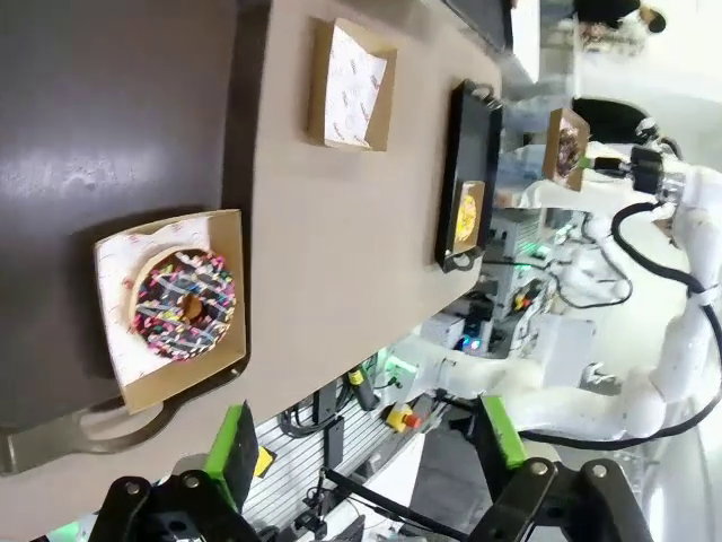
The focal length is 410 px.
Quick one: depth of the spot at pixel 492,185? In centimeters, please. Close to 95.9 centimeters.
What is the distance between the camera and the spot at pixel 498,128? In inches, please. It's about 36.0 inches away.
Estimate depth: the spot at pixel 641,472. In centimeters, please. Somewhere near 343.9 centimeters.
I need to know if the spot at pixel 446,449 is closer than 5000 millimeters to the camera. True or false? True.
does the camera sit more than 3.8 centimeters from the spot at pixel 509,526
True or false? True.
